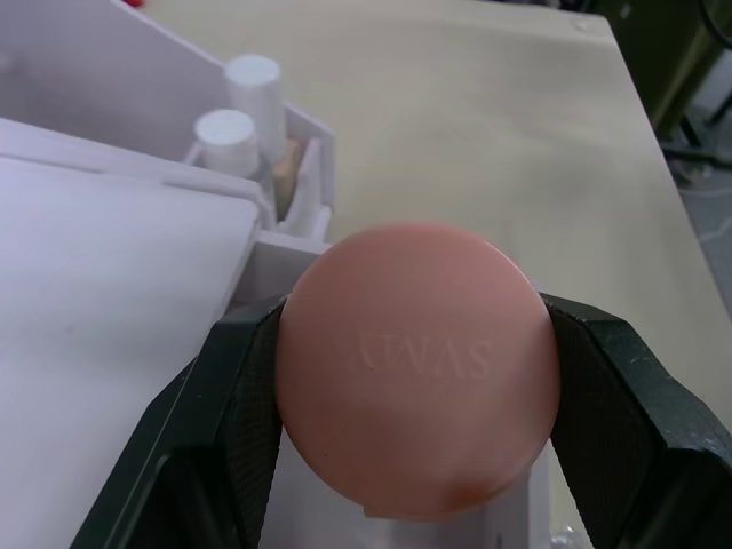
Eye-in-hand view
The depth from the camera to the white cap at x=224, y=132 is 7.2 inches.
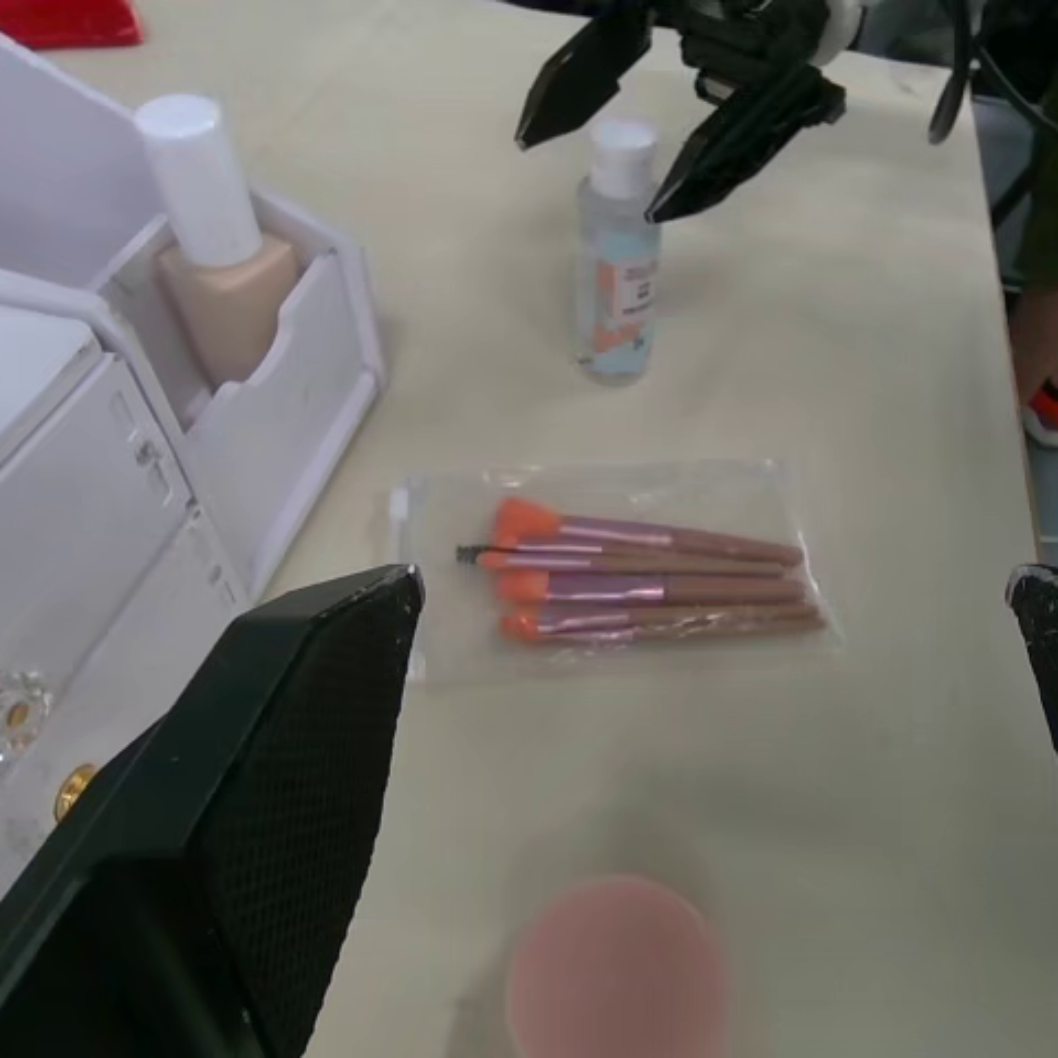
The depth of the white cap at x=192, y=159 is 9.8 inches.
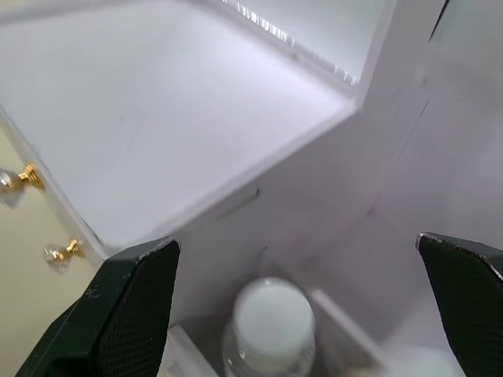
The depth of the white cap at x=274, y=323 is 4.1 inches.
